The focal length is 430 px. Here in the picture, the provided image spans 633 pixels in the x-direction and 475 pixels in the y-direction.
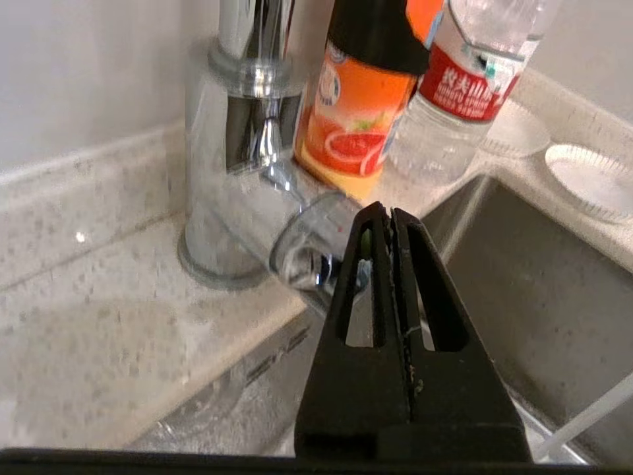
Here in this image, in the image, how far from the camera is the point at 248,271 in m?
0.217

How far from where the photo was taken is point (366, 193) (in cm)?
29.5

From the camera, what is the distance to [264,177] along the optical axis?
0.183m

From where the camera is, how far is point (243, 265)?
0.701ft

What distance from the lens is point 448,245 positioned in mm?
455
